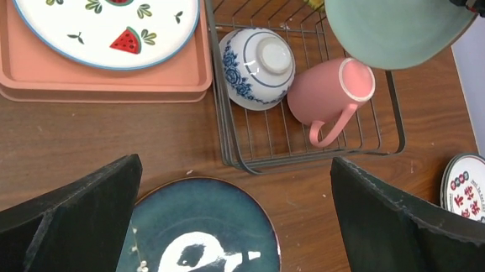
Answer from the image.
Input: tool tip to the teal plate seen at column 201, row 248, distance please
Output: 28.7 cm.
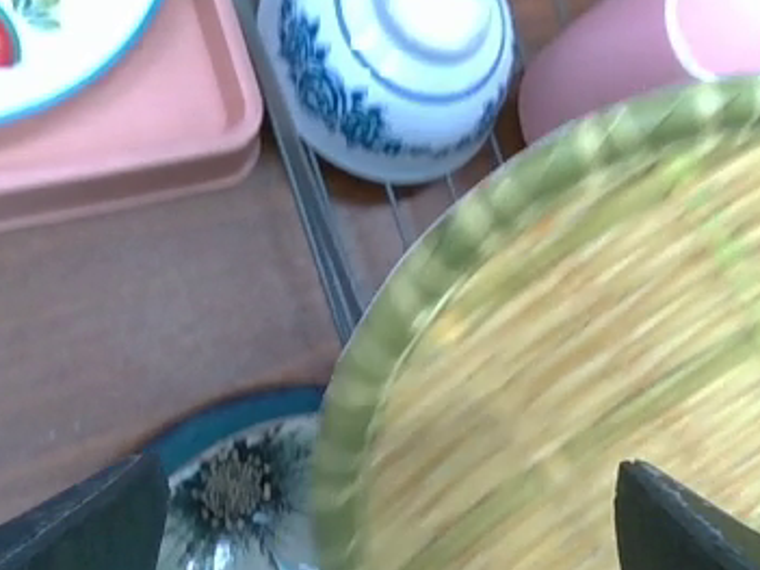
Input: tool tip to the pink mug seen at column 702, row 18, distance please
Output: 25.0 cm.
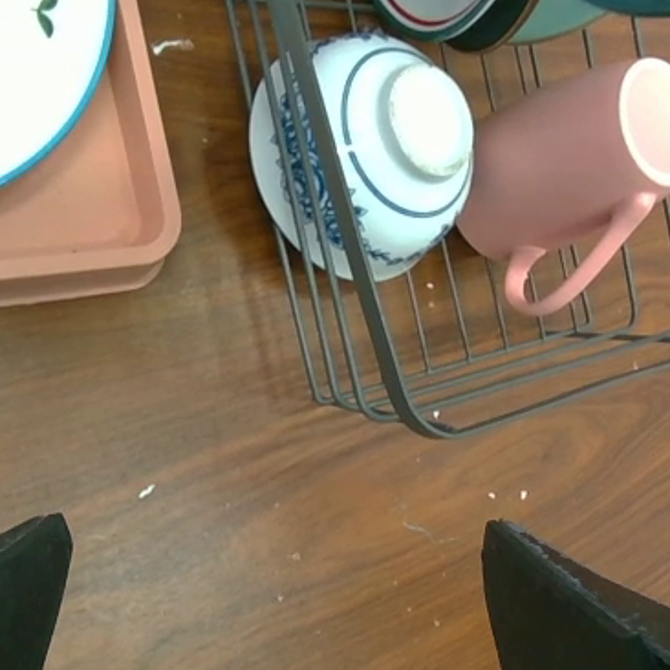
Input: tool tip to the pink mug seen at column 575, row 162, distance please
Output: 26.1 cm.
